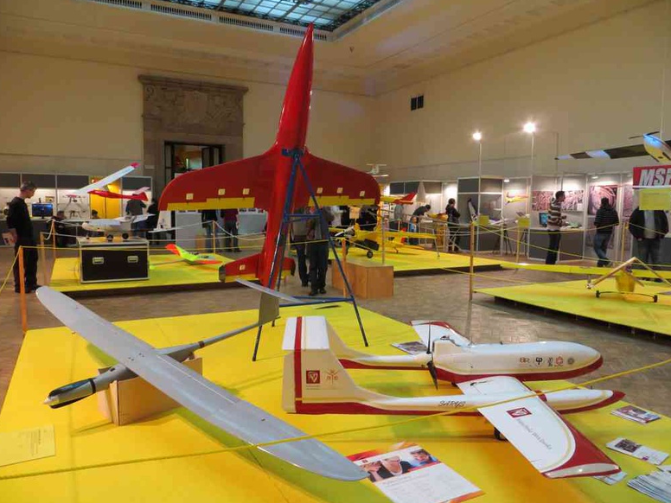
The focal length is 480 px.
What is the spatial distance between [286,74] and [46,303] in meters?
17.6

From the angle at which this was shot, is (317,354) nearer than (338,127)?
Yes

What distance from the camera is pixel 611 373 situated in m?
4.40

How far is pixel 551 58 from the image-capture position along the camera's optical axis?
14.4m

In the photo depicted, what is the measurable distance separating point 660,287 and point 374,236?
6137mm

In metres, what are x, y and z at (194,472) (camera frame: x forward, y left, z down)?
(2.62, 0.78, 1.21)

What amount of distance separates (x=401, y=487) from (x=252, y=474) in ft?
2.65

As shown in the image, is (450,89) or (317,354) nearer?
(317,354)

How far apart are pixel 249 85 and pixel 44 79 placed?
719cm

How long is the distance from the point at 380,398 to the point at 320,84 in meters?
19.6

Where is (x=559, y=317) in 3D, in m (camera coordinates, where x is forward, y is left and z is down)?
(6.66, -3.11, 0.92)

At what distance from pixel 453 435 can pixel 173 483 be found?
5.53 feet

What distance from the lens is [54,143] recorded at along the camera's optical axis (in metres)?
16.5

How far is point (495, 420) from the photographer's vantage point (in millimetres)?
2594

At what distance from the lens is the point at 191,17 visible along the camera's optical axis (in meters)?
15.5

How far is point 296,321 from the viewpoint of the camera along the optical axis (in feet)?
10.5

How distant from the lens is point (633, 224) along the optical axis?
9.18 metres

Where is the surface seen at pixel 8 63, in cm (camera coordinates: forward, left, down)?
(1576, 1082, -622)

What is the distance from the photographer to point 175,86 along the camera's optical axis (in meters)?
18.0

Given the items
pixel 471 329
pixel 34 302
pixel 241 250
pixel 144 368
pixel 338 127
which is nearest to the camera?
pixel 144 368

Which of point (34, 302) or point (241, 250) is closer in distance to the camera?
point (34, 302)

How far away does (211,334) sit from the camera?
207 inches

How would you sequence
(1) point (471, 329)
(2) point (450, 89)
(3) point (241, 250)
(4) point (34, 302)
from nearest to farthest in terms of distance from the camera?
(1) point (471, 329) → (4) point (34, 302) → (3) point (241, 250) → (2) point (450, 89)
